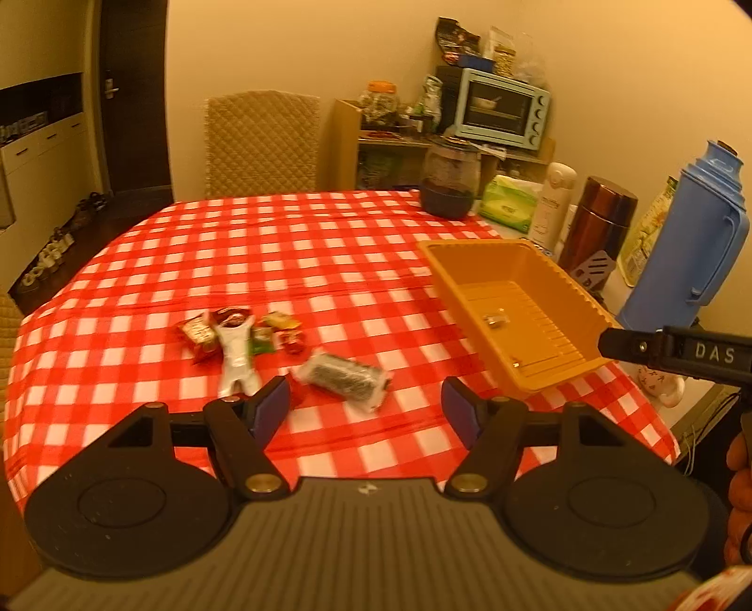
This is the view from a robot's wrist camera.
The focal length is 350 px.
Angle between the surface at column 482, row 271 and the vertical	15 degrees
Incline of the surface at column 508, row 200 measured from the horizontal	63 degrees
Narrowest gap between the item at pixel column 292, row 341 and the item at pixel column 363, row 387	2.1 centimetres
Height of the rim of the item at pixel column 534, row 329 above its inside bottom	6.4 centimetres
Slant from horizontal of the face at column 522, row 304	3 degrees
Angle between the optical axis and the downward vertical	52 degrees
